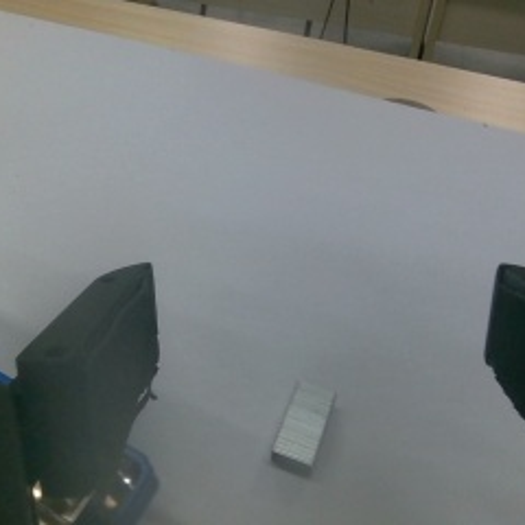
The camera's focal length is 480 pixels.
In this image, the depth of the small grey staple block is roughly 14 cm.
